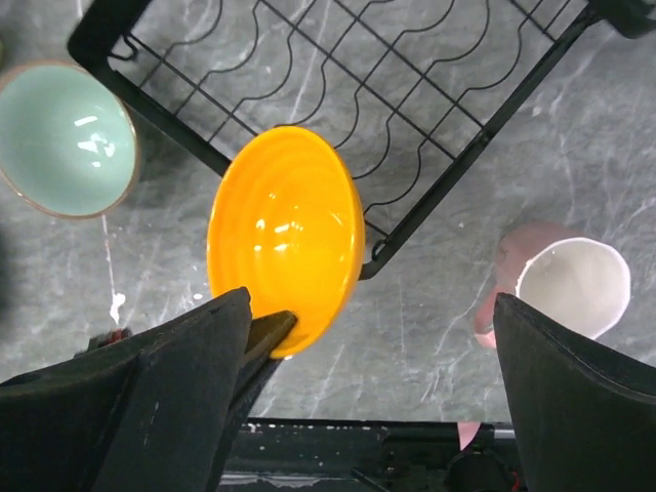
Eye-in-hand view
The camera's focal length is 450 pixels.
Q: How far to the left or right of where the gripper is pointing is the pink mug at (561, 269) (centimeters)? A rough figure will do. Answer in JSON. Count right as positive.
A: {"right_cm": 16}
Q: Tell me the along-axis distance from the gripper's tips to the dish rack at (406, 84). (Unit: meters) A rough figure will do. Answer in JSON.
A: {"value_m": 0.28}
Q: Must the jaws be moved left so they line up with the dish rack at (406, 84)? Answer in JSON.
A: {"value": false}
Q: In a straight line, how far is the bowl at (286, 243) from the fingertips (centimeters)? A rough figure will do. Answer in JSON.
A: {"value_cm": 14}
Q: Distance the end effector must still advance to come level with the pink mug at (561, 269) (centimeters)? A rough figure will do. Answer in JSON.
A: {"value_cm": 16}
